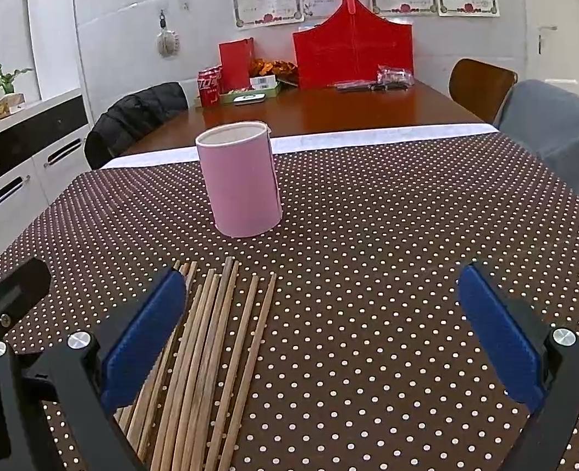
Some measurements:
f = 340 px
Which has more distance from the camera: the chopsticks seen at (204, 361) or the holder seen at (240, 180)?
The holder sits farther back.
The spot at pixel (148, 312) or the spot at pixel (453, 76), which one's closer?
It's the spot at pixel (148, 312).
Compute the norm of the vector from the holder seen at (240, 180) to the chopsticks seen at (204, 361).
Roughly 18.5 cm in a straight line.
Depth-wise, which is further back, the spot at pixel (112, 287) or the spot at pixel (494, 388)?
That's the spot at pixel (112, 287).
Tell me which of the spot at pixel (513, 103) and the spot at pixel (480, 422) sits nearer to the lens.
Pretty sure it's the spot at pixel (480, 422).
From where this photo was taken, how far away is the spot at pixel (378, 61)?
It's roughly 100.7 cm from the lens.
